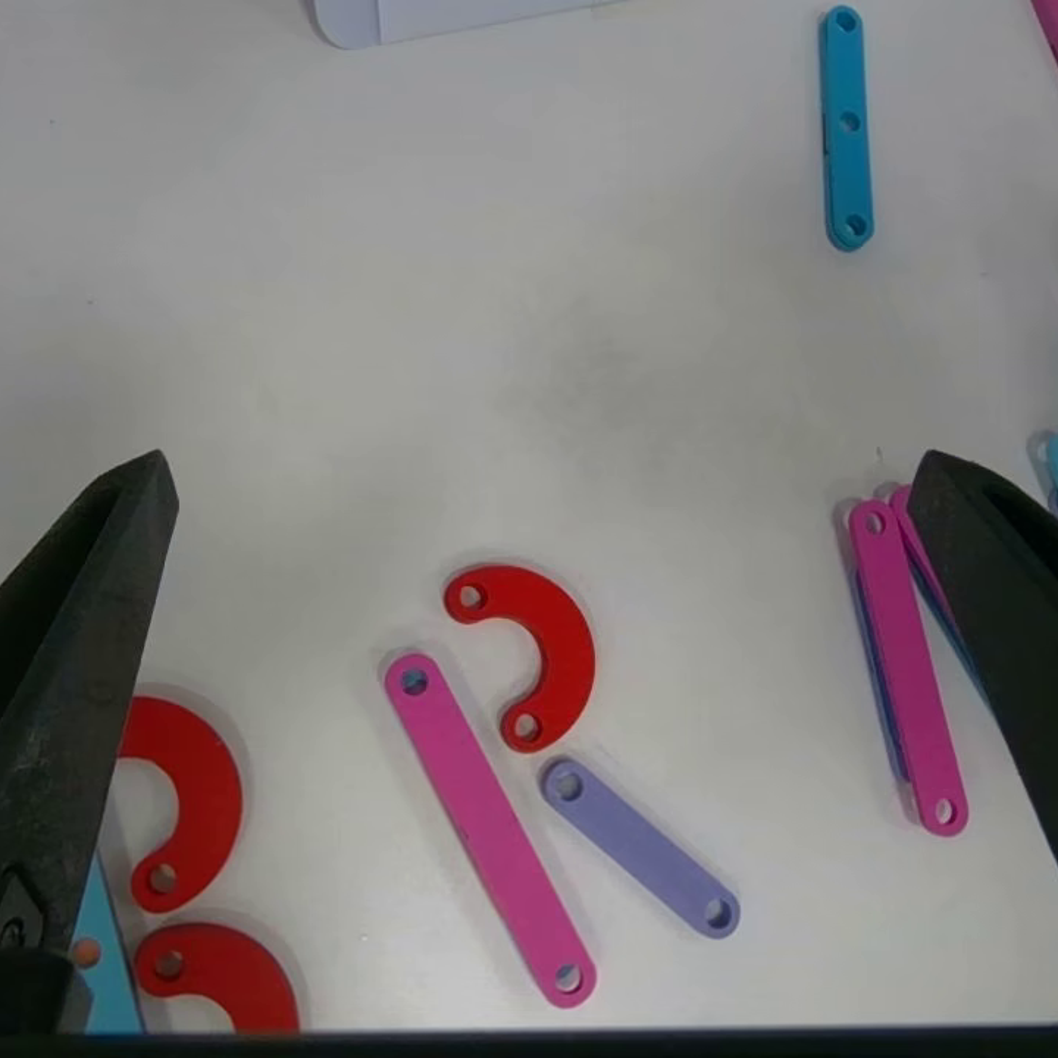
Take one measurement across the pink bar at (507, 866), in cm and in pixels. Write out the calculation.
Real span: about 13.2 cm
Endpoints: (399, 658), (579, 1002)
Span in the image = sqrt((579 - 399)^2 + (1002 - 658)^2) = 388 px
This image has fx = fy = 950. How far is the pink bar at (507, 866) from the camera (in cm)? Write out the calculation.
Depth = focal length * real span / span in the image = 950 * 13.2 / 388 = 32.3 cm
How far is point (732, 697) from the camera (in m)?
0.36
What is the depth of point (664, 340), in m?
0.39
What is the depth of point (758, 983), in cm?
34.0
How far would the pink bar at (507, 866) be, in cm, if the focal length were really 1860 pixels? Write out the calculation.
Depth = focal length * real span / span in the image = 1860 * 13.2 / 388 = 63.3 cm
